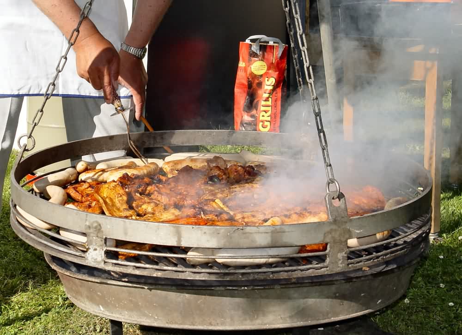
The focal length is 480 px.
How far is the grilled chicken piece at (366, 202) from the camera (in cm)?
244.5
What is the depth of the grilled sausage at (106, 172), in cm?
284.6
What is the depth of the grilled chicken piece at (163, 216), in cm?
227.5
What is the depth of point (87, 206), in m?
2.396
